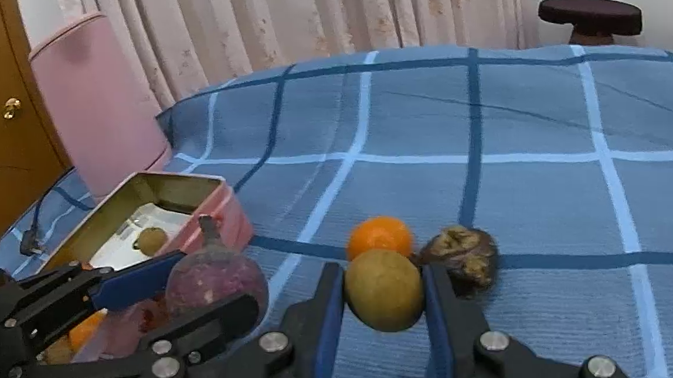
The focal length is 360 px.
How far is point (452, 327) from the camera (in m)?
0.084
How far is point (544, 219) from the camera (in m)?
0.206
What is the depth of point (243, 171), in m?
0.341
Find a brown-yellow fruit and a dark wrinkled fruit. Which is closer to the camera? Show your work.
Brown-yellow fruit: pixel (384, 289), depth ≈ 10.6 cm
Dark wrinkled fruit: pixel (464, 251), depth ≈ 17.2 cm
Depths: 10.6 < 17.2
Closer to the camera: brown-yellow fruit
